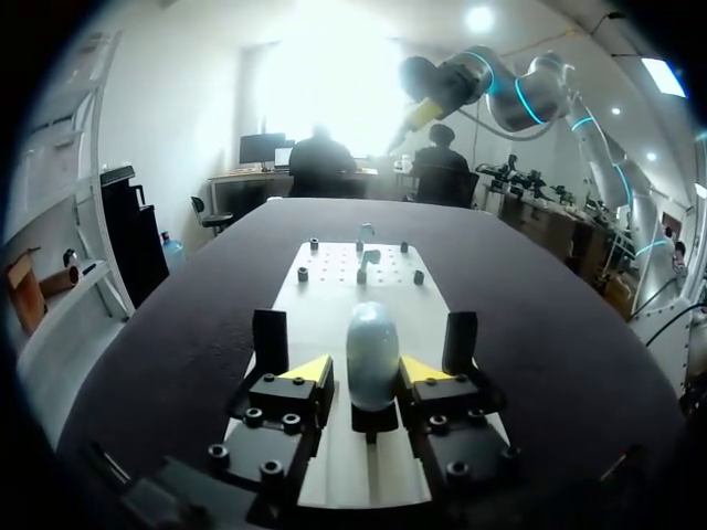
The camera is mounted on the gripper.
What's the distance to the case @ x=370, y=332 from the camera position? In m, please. About 0.093 metres.
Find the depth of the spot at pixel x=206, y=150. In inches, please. About 68.1 inches.
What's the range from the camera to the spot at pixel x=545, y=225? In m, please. About 1.328 metres.
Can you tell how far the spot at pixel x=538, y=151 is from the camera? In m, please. About 2.097 metres.
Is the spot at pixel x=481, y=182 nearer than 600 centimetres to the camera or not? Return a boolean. True
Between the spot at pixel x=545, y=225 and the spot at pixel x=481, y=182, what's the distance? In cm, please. About 137.0 centimetres.
